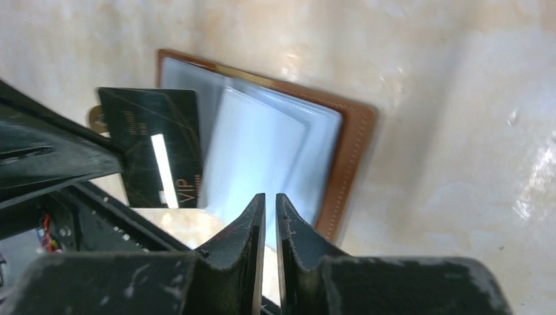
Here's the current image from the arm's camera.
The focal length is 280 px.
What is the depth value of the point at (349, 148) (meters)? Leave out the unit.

0.141

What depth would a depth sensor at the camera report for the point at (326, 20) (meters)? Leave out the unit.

0.138

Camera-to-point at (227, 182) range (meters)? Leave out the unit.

0.188

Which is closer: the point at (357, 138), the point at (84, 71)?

point at (357, 138)

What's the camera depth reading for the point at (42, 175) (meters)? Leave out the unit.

0.160

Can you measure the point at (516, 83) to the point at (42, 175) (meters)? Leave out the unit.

0.235

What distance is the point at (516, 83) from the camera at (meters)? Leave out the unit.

0.106

